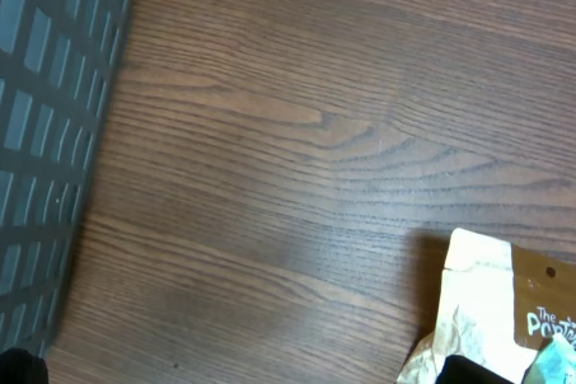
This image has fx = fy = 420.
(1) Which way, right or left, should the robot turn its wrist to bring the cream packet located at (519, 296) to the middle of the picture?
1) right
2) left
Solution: 1
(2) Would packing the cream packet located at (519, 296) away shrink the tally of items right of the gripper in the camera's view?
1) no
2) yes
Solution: 2
